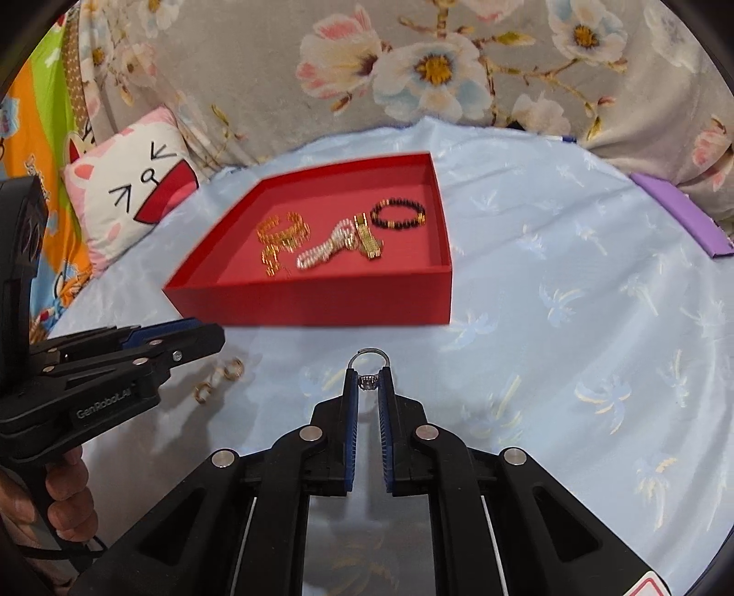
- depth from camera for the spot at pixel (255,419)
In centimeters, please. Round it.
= 16
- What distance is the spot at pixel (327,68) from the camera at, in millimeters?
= 392
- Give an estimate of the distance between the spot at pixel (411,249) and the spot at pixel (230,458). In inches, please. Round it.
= 9
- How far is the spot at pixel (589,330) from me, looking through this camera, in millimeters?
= 161
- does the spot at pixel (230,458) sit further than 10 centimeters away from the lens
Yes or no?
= No.
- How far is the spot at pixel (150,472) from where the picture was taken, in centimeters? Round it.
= 14
